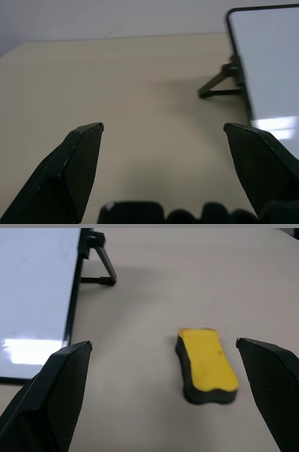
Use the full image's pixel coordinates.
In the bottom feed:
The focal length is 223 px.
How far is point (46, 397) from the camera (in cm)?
6.1
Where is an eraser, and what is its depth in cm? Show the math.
Position in the image: (206, 362)
Endpoints: (181, 370), (228, 361)
Size in pixels = sqrt((228 - 181)^2 + (370 - 361)^2) = 48 px
Real size: about 4.0 cm
Distance = focal length * real size / size in pixels = 223 * 4.0 / 48 = 18.6 cm
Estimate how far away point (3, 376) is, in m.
0.169
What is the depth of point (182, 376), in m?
0.193
